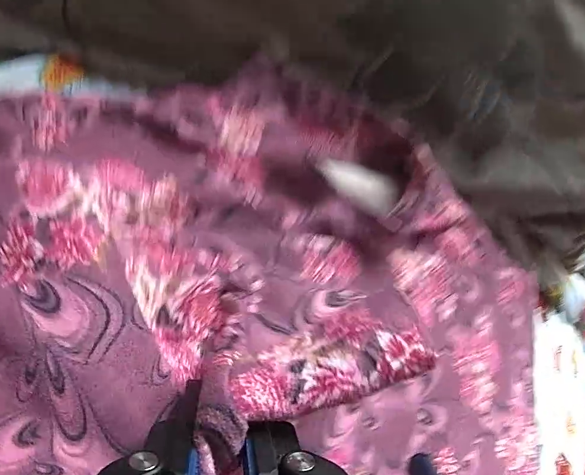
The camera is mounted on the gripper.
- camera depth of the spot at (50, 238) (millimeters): 132
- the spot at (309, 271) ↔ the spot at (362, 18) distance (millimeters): 148
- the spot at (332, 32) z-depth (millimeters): 187
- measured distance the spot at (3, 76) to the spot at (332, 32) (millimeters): 207
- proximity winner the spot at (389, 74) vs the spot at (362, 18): spot at (362, 18)
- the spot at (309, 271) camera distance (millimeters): 184
